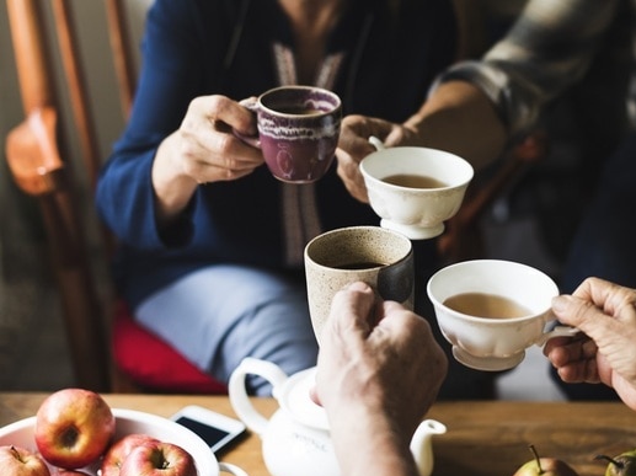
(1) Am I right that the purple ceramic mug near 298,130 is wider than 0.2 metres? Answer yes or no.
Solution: no
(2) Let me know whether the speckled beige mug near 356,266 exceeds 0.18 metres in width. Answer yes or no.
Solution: no
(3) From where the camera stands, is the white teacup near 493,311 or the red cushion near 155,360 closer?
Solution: the white teacup
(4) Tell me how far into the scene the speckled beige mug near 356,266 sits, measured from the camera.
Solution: roughly 1.27 metres
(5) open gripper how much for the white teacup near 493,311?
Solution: roughly 0.09 metres
